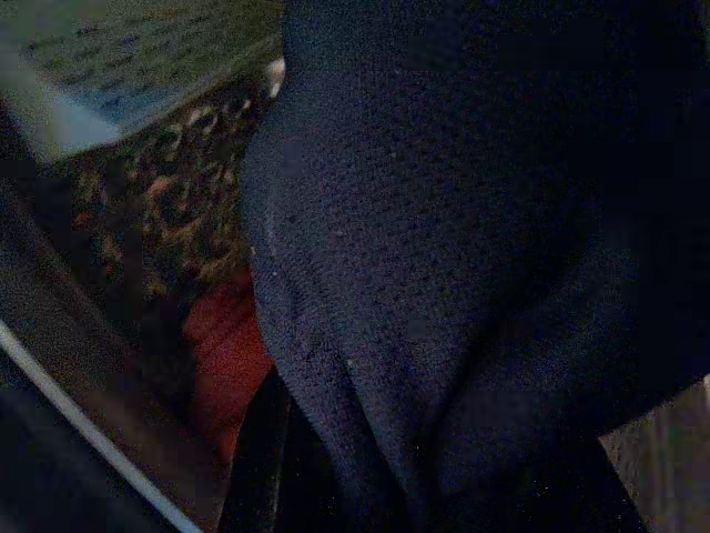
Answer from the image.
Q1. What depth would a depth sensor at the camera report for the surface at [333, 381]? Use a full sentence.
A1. Looking through the camera, the surface at [333, 381] is about 67 millimetres away.

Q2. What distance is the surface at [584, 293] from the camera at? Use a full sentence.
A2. In this image, the depth of the surface at [584, 293] is roughly 65 millimetres.

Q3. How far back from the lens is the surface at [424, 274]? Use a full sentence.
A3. Relative to the camera, the surface at [424, 274] sits at a depth of 61 millimetres.

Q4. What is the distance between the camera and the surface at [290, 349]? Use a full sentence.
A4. Looking through the camera, the surface at [290, 349] is about 69 millimetres away.

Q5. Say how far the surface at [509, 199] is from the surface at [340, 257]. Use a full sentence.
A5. The distance separating the surface at [509, 199] and the surface at [340, 257] is roughly 25 millimetres.

